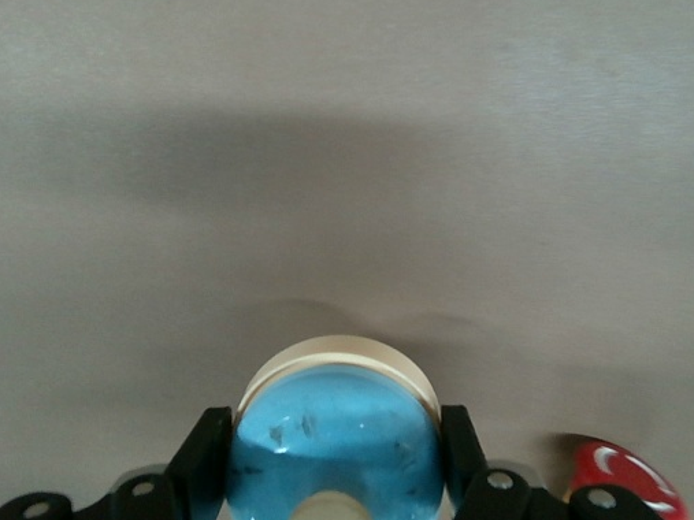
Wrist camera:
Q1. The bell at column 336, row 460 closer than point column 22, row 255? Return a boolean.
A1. true

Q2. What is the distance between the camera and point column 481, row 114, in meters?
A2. Roughly 0.174 meters.

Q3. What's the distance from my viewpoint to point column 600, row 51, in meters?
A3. Roughly 0.165 meters from the viewpoint.

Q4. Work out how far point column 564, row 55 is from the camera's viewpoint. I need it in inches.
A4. 6.6 inches or so.

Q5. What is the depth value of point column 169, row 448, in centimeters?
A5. Looks like 22.1 centimeters.

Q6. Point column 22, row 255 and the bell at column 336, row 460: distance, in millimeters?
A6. It's about 154 millimeters.

